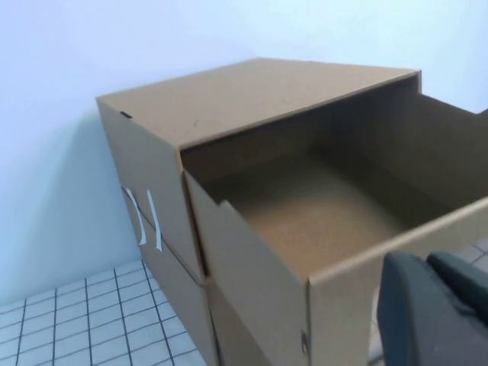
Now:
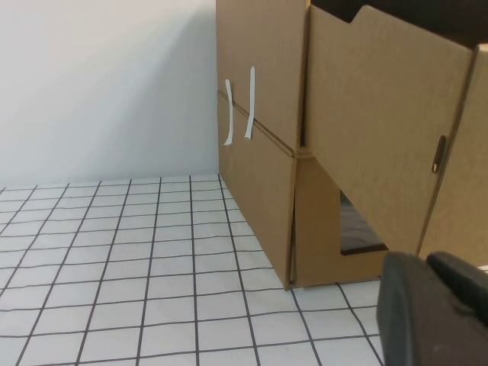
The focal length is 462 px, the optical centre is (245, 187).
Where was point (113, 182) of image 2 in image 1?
[39, 297]
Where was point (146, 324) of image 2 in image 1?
out of view
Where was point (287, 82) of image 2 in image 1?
[180, 225]
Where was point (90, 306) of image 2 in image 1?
out of view
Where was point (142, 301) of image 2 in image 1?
out of view
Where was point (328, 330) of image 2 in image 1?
out of view
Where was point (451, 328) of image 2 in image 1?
on the gripper
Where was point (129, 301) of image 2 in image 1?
out of view
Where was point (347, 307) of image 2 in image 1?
out of view
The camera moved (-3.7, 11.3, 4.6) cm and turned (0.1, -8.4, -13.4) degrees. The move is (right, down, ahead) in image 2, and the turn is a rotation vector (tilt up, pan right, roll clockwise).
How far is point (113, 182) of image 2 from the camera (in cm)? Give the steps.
Match in image 1: (39, 297)
Lens distortion: small
Corrected for the turn = (39, 297) rotated by (-0.1, 8.4, 13.4) degrees = (97, 251)
Disparity in y = 251 - 182 = 69 px
Pixels from centre = 251 - 187 = 64 px
Depth = (focal length · move down - pixels from centre · move ahead) / disparity = (462 · 11.3 - 64 · 4.6) / 69 = (5220.6 - 294.4) / 69 = 4926.2 / 69 = 71.4 cm
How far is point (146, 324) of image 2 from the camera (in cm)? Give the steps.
Match in image 1: out of view, so can't triangulate
Depth ≈ 39.5 cm
